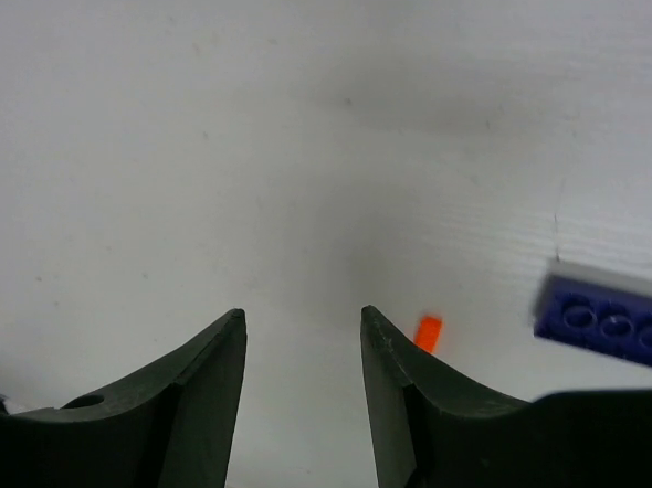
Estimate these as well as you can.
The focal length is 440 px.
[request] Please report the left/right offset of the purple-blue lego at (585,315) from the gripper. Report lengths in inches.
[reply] right by 5.1
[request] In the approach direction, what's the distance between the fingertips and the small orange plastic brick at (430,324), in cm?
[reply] 4.8
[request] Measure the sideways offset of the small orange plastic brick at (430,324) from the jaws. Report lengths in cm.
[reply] right by 6.8
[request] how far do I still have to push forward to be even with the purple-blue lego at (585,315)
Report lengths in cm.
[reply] 2.9
